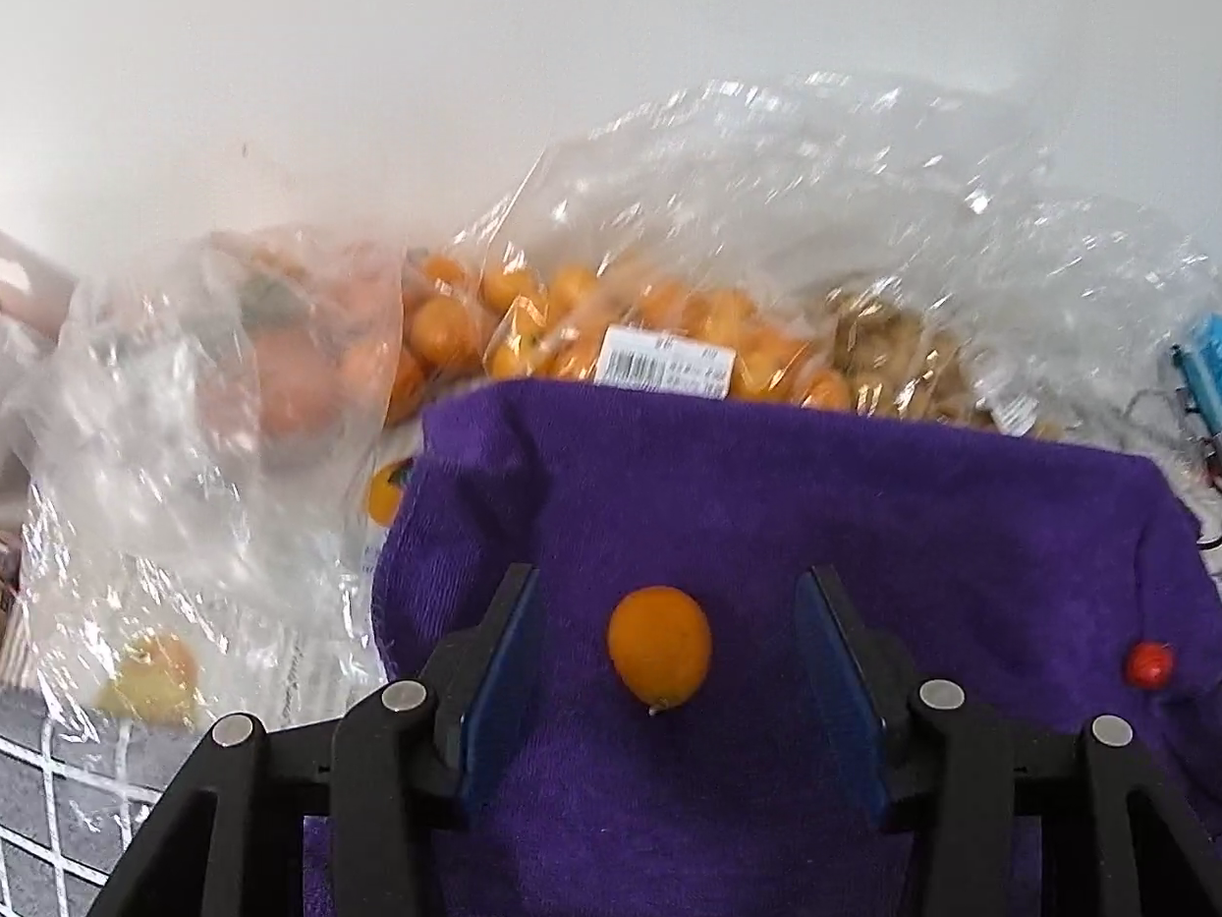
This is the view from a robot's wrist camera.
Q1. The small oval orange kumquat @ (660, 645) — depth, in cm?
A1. 16.6 cm

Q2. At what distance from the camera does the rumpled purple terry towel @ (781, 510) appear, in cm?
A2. 23.7 cm

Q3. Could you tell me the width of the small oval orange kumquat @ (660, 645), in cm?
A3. 3.1 cm

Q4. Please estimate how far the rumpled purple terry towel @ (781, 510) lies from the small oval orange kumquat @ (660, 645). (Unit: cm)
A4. 8.9 cm

